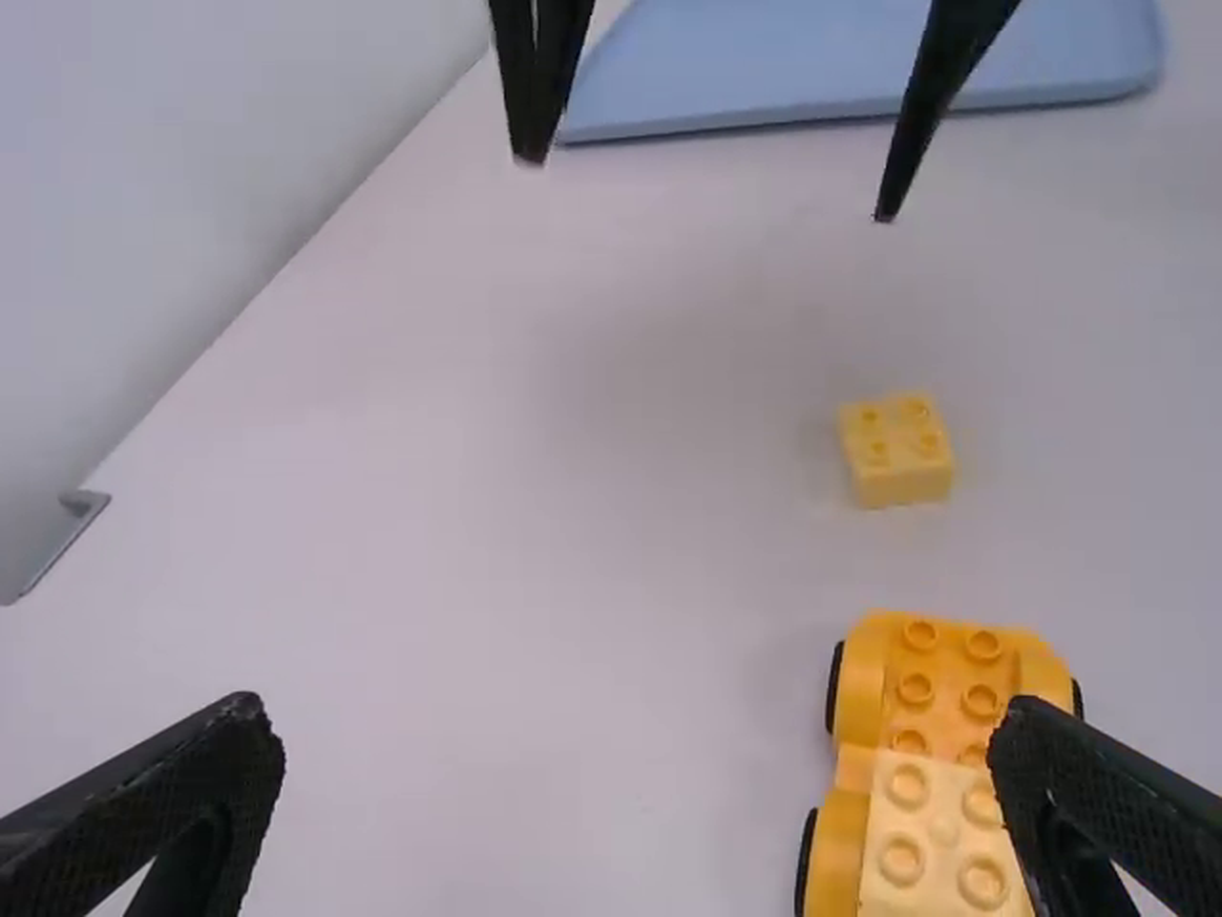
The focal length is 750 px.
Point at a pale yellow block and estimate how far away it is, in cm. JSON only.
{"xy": [892, 438], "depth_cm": 26.2}
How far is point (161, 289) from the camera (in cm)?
44.7
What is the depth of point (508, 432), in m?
0.339
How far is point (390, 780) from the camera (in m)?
0.242
